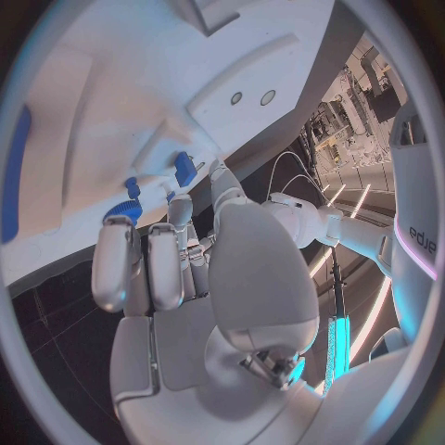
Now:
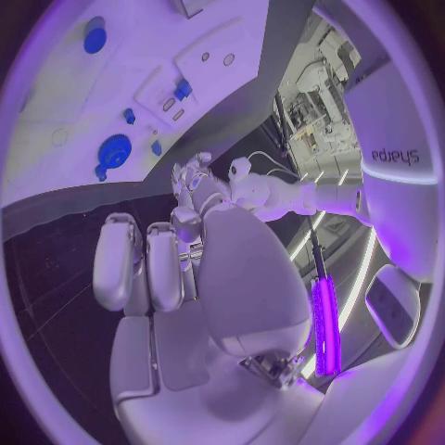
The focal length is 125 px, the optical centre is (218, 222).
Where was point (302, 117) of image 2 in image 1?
[324, 127]
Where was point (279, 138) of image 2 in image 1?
[305, 160]
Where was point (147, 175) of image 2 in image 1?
[164, 216]
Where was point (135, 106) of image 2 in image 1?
[138, 175]
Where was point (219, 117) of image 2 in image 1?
[245, 153]
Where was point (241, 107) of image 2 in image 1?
[271, 139]
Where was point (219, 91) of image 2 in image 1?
[249, 132]
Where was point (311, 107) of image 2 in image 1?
[332, 116]
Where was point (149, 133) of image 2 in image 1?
[163, 190]
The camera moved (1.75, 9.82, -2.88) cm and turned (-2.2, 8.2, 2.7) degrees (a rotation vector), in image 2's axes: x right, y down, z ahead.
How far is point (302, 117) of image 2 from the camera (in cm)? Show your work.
Same point in image 1: (324, 127)
Lens distortion: too large to triangulate
Depth by eye ~ 226.5 cm
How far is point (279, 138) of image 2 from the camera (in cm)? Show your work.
Same point in image 1: (305, 160)
Lens distortion: too large to triangulate
Depth by eye ~ 66.0 cm
